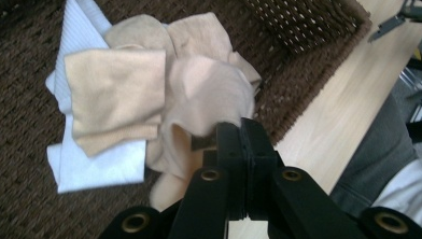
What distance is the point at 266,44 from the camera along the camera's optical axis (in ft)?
0.99

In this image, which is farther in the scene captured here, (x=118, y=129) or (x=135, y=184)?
(x=135, y=184)

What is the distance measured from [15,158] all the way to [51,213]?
6.4 cm

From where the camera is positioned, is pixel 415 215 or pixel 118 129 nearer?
pixel 118 129

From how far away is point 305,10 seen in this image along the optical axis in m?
0.24

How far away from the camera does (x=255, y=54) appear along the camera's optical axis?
29.9cm

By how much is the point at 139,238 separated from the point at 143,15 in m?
0.24

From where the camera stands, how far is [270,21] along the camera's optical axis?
28.5 cm

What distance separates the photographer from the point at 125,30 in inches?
9.22

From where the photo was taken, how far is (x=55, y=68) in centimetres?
24.2

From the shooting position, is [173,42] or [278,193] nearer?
[278,193]

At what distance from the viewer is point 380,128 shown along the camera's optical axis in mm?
431

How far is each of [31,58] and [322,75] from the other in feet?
0.91

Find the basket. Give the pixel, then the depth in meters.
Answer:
(19, 155), 0.229 meters

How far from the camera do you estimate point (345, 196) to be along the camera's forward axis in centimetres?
43.0

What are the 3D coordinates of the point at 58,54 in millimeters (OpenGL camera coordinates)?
(-141, 61, -219)

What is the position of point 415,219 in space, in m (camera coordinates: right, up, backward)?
(0.320, -0.156, -0.356)

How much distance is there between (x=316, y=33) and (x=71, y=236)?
334mm
